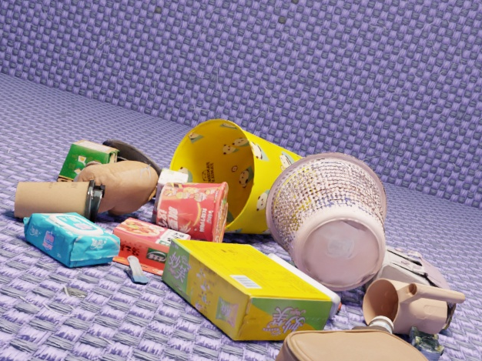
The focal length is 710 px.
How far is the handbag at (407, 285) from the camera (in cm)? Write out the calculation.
Opposite edges: (371, 280), (452, 319)
Real span across the view ≈ 16.1 cm
Apparent span = √((452 − 371)² + (319 − 280)²) = 90 px
Depth = focal length × real span / apparent span = 710 × 16.1 / 90 = 127.0 cm
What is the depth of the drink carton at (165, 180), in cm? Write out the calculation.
Opposite edges: (189, 174), (152, 220)
Real span across the view ≈ 11.2 cm
Apparent span = √((189 − 152)² + (220 − 174)²) = 59 px
Depth = focal length × real span / apparent span = 710 × 11.2 / 59 = 134.8 cm
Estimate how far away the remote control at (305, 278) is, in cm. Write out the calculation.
Opposite edges: (268, 253), (332, 317)
Real span across the view ≈ 14.2 cm
Apparent span = √((332 − 268)² + (317 − 253)²) = 91 px
Depth = focal length × real span / apparent span = 710 × 14.2 / 91 = 110.8 cm
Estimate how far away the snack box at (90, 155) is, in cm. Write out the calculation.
Opposite edges: (57, 177), (118, 151)
Real span across the view ≈ 13.6 cm
Apparent span = √((118 − 57)² + (177 − 151)²) = 66 px
Depth = focal length × real span / apparent span = 710 × 13.6 / 66 = 146.3 cm
